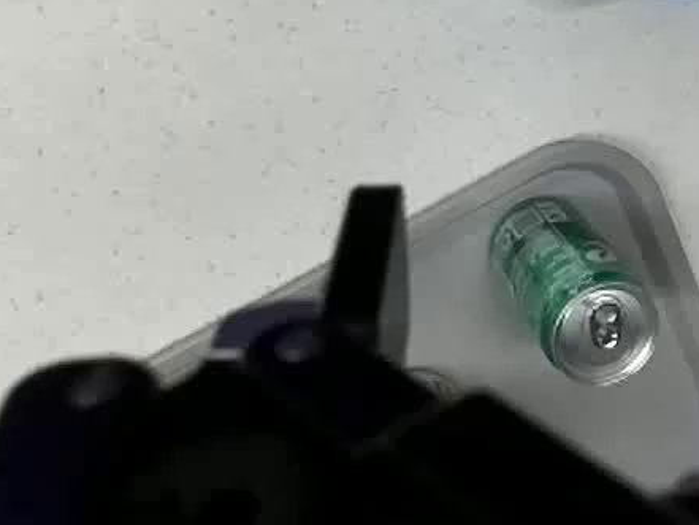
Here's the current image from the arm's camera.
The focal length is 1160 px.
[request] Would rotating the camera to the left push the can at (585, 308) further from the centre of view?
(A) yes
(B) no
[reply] A
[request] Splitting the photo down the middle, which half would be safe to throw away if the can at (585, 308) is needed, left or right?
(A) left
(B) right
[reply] A
